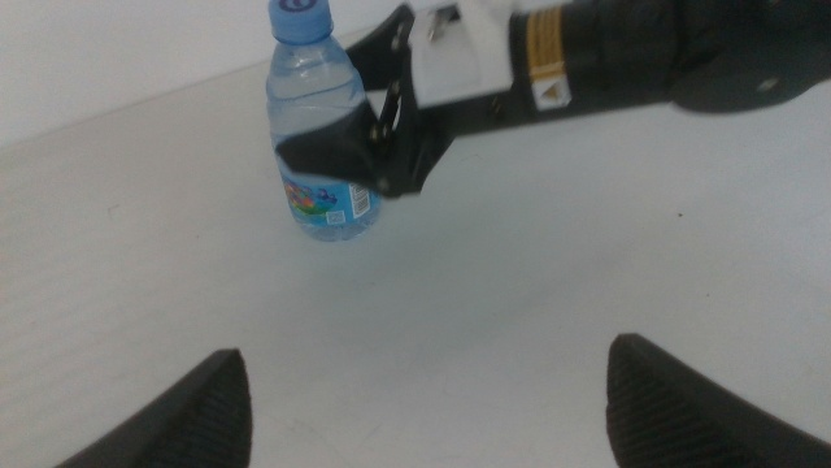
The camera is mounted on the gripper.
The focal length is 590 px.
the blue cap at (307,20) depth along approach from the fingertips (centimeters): 22
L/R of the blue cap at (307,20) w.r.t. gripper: left
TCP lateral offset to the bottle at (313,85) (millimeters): left by 59
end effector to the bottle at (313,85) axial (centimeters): 23
